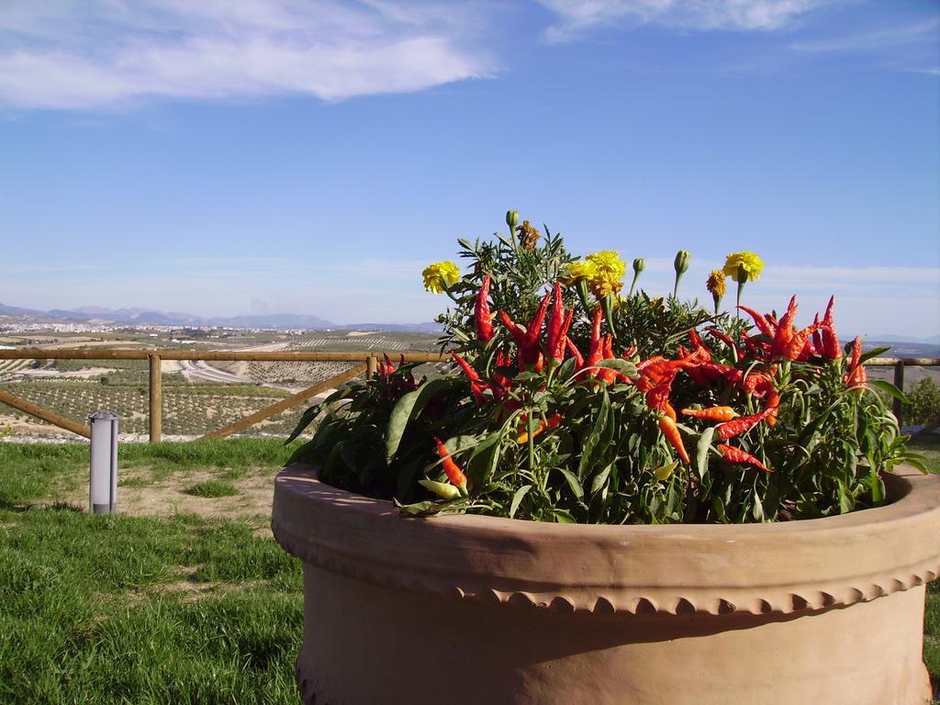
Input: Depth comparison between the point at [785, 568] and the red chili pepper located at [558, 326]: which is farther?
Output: the red chili pepper located at [558, 326]
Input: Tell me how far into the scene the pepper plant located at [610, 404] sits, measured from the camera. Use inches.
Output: 44.5 inches
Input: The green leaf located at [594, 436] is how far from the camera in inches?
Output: 44.4 inches
